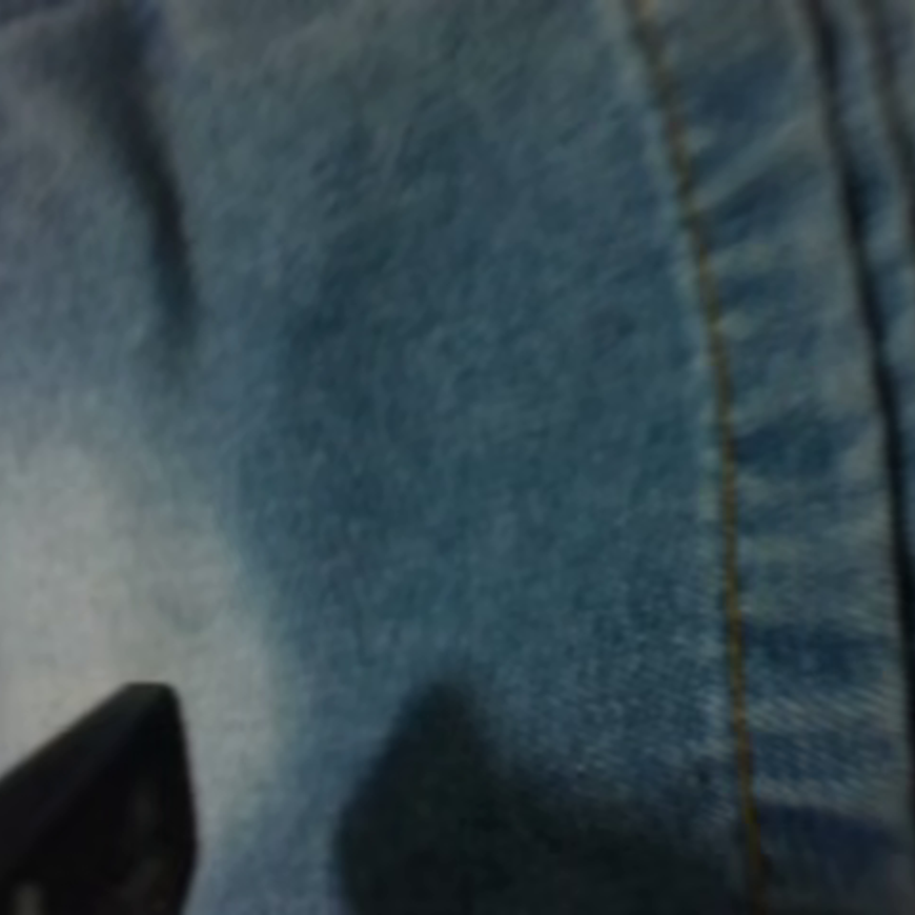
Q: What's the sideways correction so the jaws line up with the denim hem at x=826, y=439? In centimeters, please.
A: 2.2cm to the right or so.
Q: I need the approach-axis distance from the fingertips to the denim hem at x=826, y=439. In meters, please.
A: 0.005m or so.
